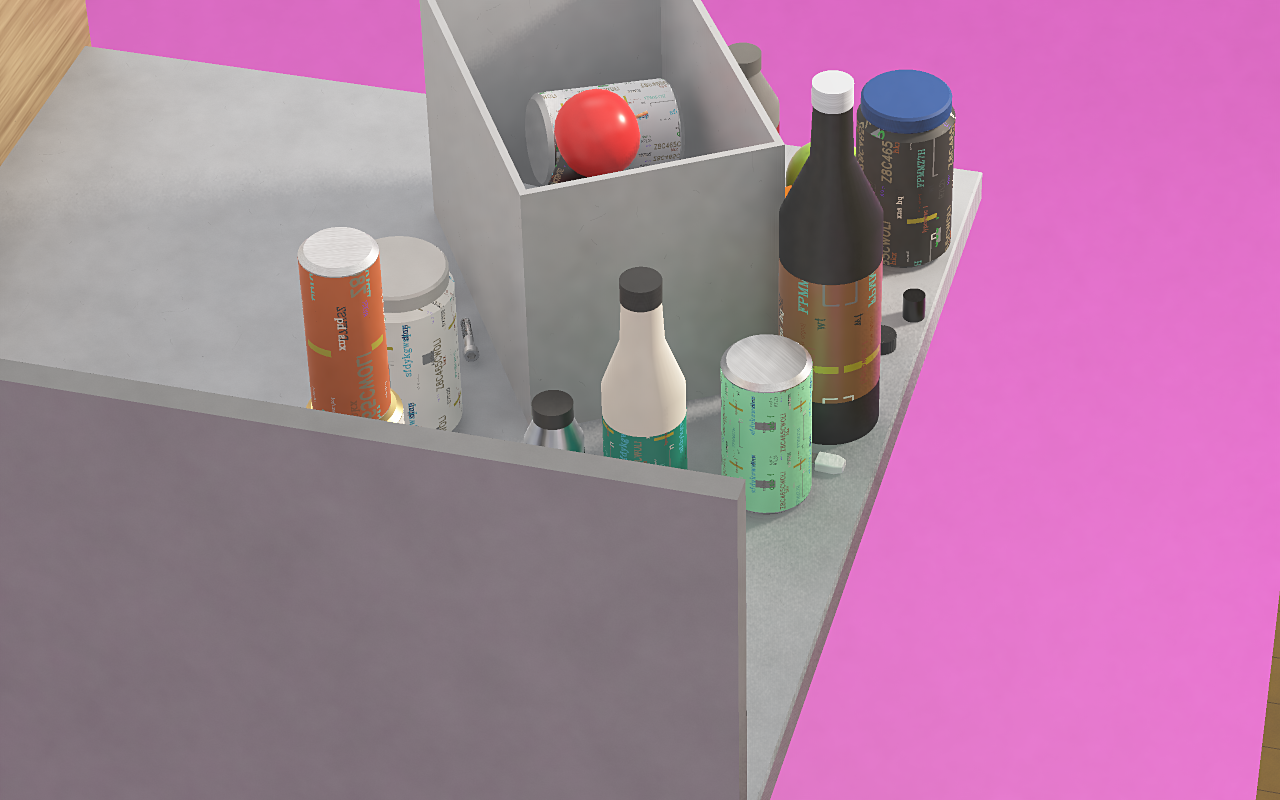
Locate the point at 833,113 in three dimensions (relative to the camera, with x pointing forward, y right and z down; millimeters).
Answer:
(2637, 137, -202)

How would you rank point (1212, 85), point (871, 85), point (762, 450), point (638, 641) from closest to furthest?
point (638, 641) < point (762, 450) < point (871, 85) < point (1212, 85)

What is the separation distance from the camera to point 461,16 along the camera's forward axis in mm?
2928

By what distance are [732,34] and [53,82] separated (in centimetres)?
180.4

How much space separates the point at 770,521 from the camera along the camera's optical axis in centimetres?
273.1

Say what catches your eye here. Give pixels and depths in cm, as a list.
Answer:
- USB stick [828, 463]: 276.7 cm
- bolt [468, 341]: 288.9 cm

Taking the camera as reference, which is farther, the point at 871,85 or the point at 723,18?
the point at 723,18

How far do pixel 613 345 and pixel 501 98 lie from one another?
296mm

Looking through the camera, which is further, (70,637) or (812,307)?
(812,307)

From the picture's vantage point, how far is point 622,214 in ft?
8.91

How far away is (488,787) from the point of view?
2.44 metres

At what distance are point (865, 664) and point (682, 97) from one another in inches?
43.69

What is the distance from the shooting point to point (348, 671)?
240.4cm

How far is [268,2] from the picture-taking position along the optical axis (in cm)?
495.1

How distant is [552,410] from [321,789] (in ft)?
1.14

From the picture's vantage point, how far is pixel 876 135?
2892 mm

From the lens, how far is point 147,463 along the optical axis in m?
2.34

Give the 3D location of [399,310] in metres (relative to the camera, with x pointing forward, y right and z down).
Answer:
(2.720, -0.175, -0.065)
